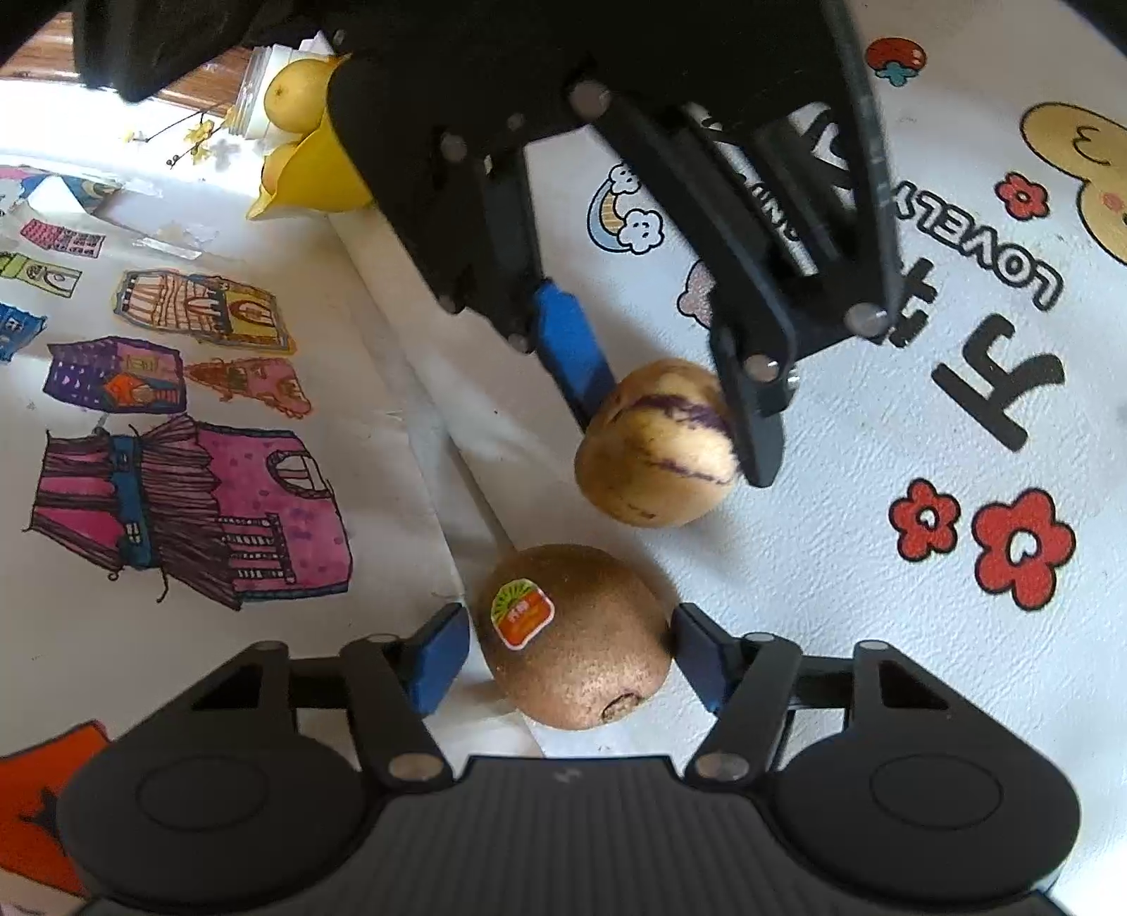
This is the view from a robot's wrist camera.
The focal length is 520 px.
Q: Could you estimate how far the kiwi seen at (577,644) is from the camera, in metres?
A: 0.138
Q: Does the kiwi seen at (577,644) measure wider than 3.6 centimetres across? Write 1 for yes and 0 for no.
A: 1
